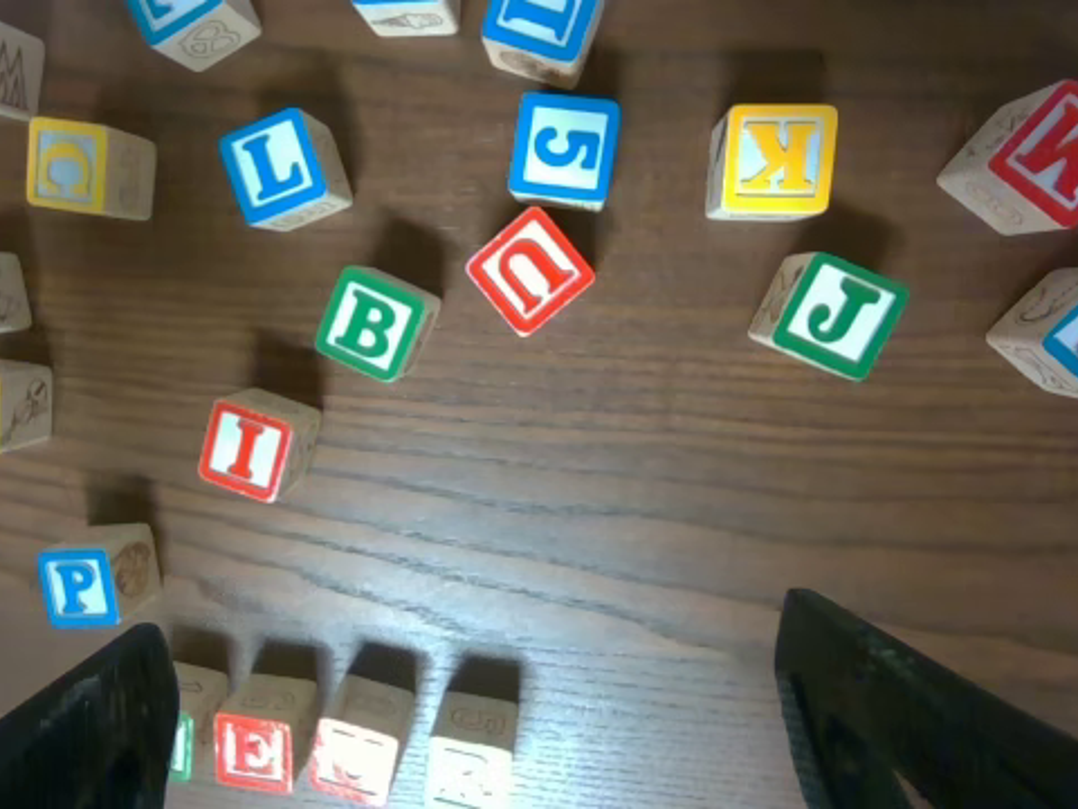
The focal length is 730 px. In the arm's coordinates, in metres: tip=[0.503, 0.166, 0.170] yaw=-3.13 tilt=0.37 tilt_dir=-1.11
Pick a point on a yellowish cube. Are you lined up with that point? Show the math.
Yellowish cube: at (88, 160)
Spot straight below the gripper: (535, 450)
Gap right in the picture ≈ -0.150 m
Gap up in the picture ≈ 0.101 m
Picture right, in the arm's axes = (cos(yaw), sin(yaw)) = (cos(-3.13), sin(-3.13)) = (-1.000, -0.012)
Picture up, in the arm's axes = (-sin(yaw), cos(yaw)) = (0.012, -1.000)
Move = gap right × picture right + gap up × picture up = -0.150 × (-1.000, -0.012) + 0.101 × (0.012, -1.000) = (0.151, -0.099) m
New position = tip + move = (0.503, 0.166) + (0.151, -0.099) = (0.654, 0.067) m
Distance to move = √(0.151² + (-0.099)²) = 0.181 m
Lined up (within 0.02 m)? 0.181 ≥ 0.02, so no
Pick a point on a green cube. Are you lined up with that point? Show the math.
Green cube: at (382, 311)
Spot straight below the gripper: (535, 450)
Gap right in the picture ≈ -0.047 m
Gap up in the picture ≈ 0.050 m
Picture right, in the arm's axes = (cos(yaw), sin(yaw)) = (cos(-3.13), sin(-3.13)) = (-1.000, -0.012)
Picture up, in the arm's axes = (-sin(yaw), cos(yaw)) = (0.012, -1.000)
Move = gap right × picture right + gap up × picture up = -0.047 × (-1.000, -0.012) + 0.050 × (0.012, -1.000) = (0.048, -0.049) m
New position = tip + move = (0.503, 0.166) + (0.048, -0.049) = (0.551, 0.117) m
Distance to move = √(0.048² + (-0.049)²) = 0.069 m
Lined up (within 0.02 m)? 0.069 ≥ 0.02, so no
